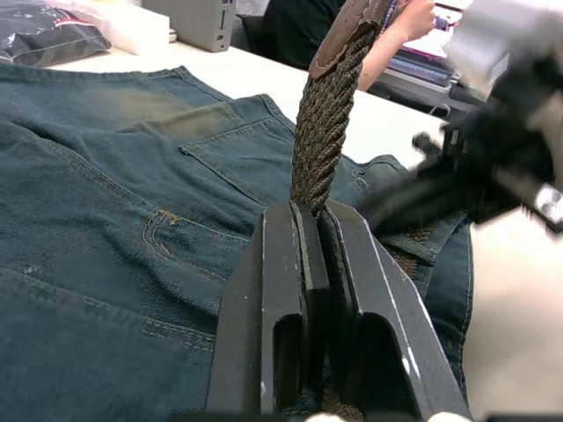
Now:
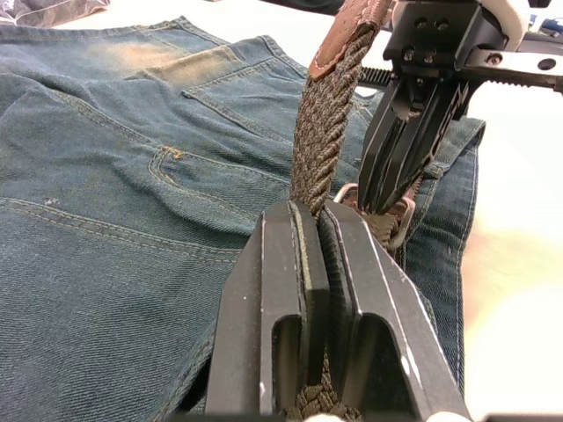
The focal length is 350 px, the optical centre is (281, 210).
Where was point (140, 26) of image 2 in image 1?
[139, 73]
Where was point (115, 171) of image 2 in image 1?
[106, 237]
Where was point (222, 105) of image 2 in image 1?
[220, 165]
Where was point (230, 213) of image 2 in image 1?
hidden
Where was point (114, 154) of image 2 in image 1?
[107, 216]
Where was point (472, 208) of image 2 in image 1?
[470, 297]
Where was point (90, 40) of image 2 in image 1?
[88, 83]
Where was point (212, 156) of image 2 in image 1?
[210, 224]
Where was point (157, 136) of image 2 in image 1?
[153, 197]
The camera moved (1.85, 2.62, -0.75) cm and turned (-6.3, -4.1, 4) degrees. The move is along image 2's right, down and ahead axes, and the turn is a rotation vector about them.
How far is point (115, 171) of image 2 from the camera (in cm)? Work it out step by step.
In image 1: (106, 237)
Lens distortion: small
Corrected for the turn = (106, 237) rotated by (6.3, 4.1, -4) degrees = (138, 209)
Shift in y = 209 - 171 = 38 px
Pixels from centre = 209 - 210 = -1 px
Depth = (focal length × move down - pixels from centre × move ahead) / shift = (350 × 2.62 - (-1) × (-0.75)) / 38 = (917 - 0.75) / 38 = 916.25 / 38 = 24.1 cm
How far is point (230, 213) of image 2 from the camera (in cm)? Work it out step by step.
In image 1: hidden, so can't triangulate
Depth by eye ≈ 21.7 cm
